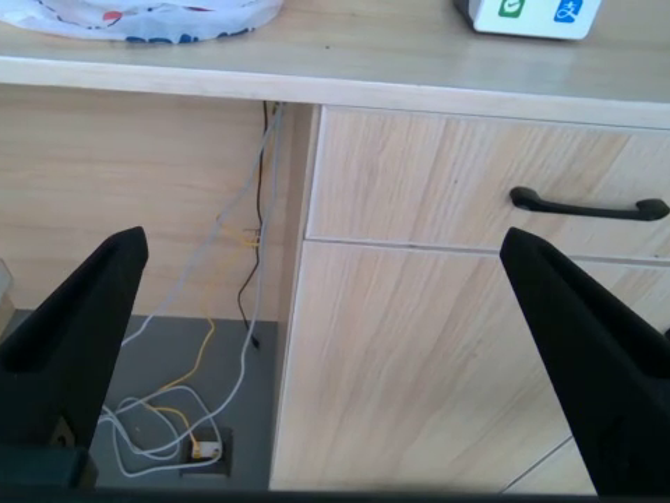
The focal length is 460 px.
- Ranking pixel <48, 250> and pixel <187, 101> by distance from the camera, which comes out farther?
Options: pixel <48, 250> | pixel <187, 101>
- pixel <48, 250>
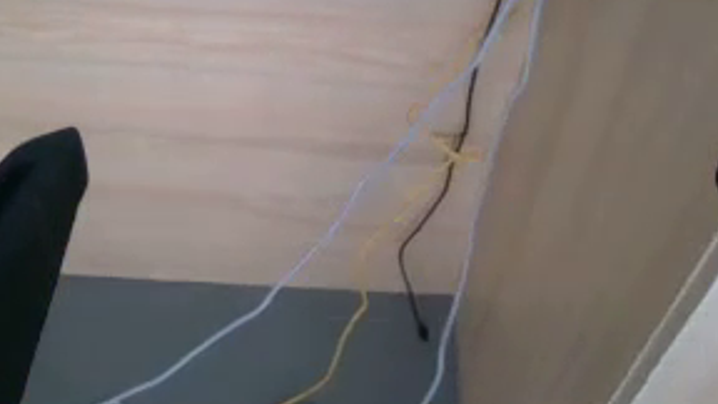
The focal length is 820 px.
- Ranking pixel <168, 130> and pixel <248, 273> by distance from the camera, which comes out farther?
Options: pixel <248, 273> | pixel <168, 130>
- pixel <248, 273>
